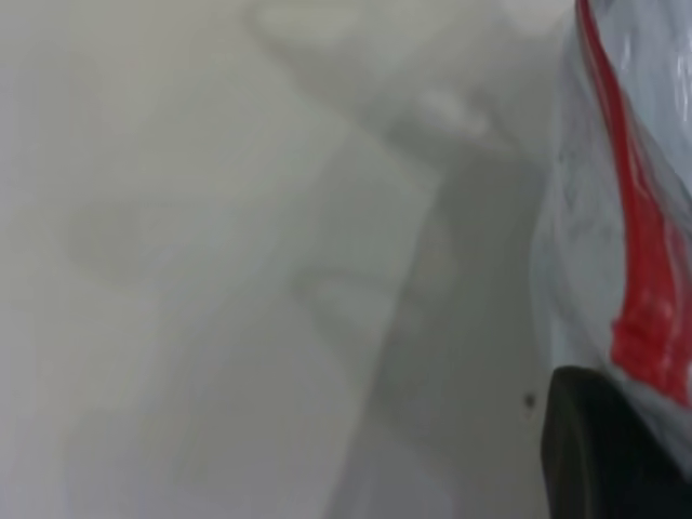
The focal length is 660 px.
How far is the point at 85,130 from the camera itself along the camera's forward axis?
0.856 feet

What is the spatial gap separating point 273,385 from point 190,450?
0.033 m

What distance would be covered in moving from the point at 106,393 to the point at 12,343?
0.110 feet

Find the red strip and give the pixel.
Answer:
(638, 281)

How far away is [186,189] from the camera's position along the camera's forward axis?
10.12 inches

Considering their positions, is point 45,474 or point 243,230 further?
point 243,230

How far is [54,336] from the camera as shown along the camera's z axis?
0.694ft

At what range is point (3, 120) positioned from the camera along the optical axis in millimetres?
251

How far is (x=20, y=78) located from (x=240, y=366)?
15.0 cm

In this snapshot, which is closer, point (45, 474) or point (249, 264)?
point (45, 474)

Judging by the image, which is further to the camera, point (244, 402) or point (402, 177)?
point (402, 177)

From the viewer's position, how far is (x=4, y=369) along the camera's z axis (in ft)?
0.666

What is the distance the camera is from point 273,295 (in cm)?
23.9

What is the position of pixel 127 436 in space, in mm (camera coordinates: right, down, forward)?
(-68, 51, 201)

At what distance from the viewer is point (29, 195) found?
0.778 ft

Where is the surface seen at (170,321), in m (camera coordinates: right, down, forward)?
(-0.062, 0.018, 0.223)

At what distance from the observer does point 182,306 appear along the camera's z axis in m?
0.228

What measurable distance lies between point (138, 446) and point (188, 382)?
24mm
